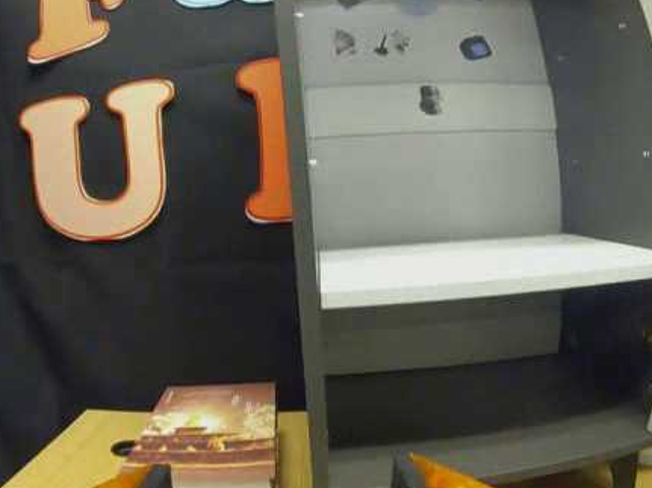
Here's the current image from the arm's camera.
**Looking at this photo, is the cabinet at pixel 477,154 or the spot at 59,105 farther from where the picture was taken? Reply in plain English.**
When the cabinet at pixel 477,154 and the spot at 59,105 are compared by camera distance, the farther is the spot at 59,105.

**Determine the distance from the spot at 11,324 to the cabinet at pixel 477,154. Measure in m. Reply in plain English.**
distance from the spot at 11,324 to the cabinet at pixel 477,154 is roughly 0.918 m

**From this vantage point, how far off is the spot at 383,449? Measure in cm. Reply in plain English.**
The estimated depth of the spot at 383,449 from the camera is 42.9 cm.

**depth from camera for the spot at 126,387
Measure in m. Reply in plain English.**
The spot at 126,387 has a depth from the camera of 0.857 m.

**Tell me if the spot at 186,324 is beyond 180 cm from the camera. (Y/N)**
N.

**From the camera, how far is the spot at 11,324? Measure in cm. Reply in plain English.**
The distance from the camera to the spot at 11,324 is 81.4 cm.

